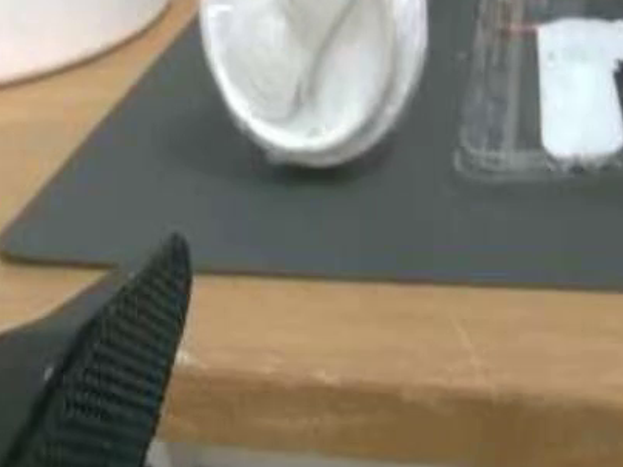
lens-to-point at (110, 409) distance:
98 mm
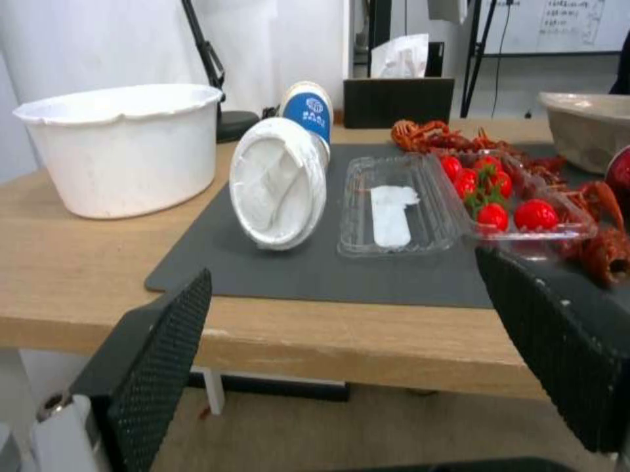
lens-to-point at (41, 384) distance:
923 mm
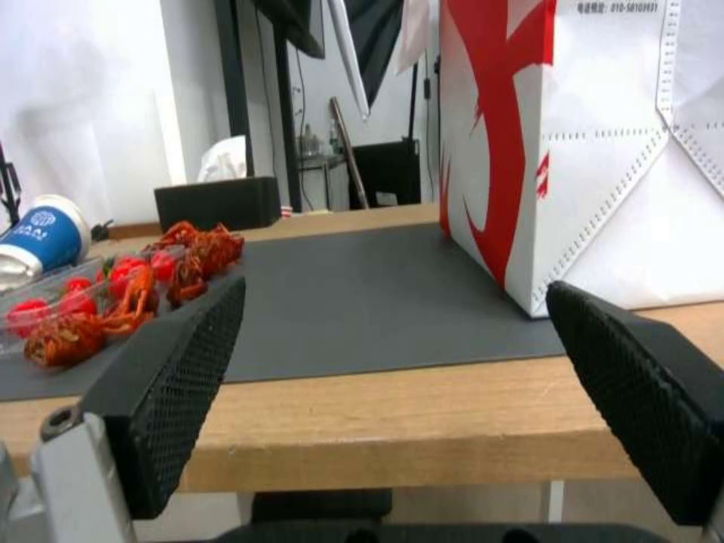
lens-to-point at (110, 463) distance:
68 mm
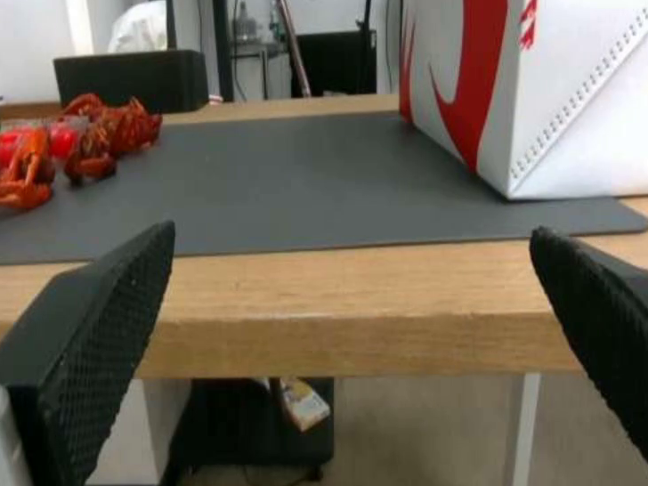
lens-to-point at (396, 409) distance:
1384 mm
